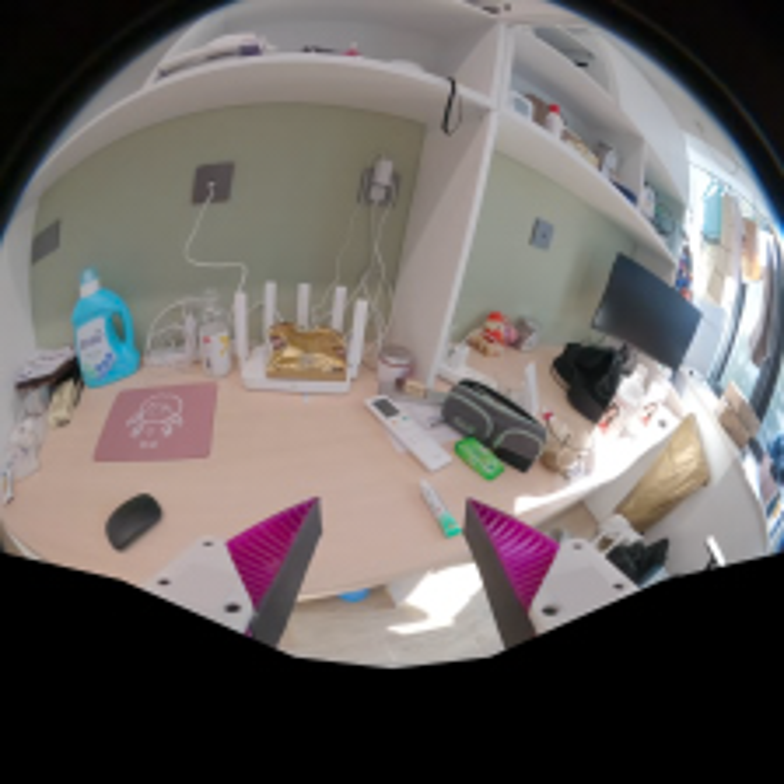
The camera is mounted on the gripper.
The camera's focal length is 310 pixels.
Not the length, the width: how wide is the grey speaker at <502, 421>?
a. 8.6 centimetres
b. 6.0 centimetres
a. 8.6 centimetres
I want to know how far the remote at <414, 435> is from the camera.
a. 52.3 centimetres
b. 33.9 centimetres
a. 52.3 centimetres
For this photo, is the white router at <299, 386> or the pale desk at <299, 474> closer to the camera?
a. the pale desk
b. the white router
a. the pale desk
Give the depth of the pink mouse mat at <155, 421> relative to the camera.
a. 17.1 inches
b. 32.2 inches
a. 17.1 inches
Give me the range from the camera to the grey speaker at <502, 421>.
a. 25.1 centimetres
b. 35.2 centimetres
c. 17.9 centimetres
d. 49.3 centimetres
d. 49.3 centimetres
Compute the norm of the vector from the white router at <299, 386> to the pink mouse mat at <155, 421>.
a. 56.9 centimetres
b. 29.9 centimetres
b. 29.9 centimetres
